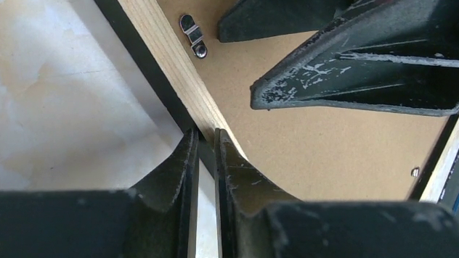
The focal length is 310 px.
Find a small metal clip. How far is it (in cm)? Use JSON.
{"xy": [191, 29], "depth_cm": 14.8}
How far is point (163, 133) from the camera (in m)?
0.155
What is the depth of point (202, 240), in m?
0.177
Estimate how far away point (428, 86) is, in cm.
12.3
